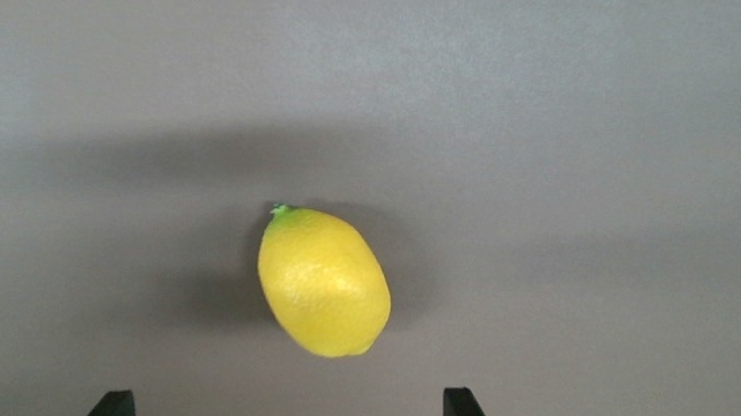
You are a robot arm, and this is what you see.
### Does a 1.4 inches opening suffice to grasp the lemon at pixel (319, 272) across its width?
no

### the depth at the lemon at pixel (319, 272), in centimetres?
I'd say 27.2 centimetres.

